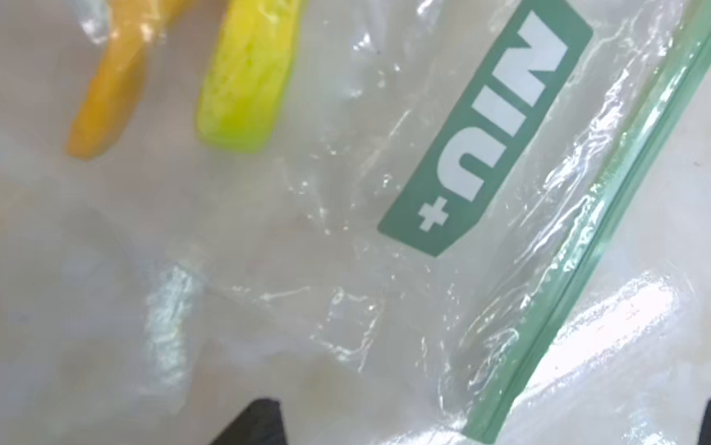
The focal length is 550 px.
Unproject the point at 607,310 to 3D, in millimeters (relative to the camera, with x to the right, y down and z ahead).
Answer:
(76, 26, 161)

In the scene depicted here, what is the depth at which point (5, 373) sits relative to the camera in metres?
0.15

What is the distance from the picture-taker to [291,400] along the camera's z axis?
0.16 metres

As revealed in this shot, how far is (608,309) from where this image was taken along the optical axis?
16.1cm

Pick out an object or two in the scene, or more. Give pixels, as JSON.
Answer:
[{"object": "green zip strip", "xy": [697, 38]}]

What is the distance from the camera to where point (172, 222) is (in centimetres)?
15.2

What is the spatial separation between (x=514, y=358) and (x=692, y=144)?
0.282 feet

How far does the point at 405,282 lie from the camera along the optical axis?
6.15 inches

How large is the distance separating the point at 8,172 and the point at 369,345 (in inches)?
3.59

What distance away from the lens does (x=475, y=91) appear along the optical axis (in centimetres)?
15.1

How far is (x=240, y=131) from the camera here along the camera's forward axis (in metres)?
0.12

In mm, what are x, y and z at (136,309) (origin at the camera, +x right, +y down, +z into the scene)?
(-48, 17, 153)

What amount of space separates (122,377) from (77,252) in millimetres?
29

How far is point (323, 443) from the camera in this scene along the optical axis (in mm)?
158

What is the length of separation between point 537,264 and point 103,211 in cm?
11.1
